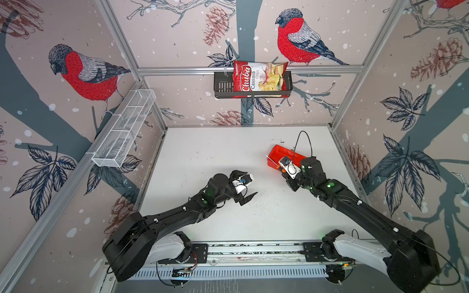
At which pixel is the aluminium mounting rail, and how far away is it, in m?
(269, 253), 0.757 m
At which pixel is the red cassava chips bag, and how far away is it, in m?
(247, 76), 0.892 m
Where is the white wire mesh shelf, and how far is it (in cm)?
(123, 127), 79.8 cm
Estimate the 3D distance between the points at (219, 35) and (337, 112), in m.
0.89
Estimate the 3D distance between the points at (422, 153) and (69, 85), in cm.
127.6
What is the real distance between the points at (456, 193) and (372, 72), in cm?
63.7
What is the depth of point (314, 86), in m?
1.05
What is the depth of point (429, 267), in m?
0.41
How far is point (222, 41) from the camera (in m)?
0.88
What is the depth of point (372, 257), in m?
0.50
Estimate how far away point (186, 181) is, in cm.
97.1
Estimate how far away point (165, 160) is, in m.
1.07
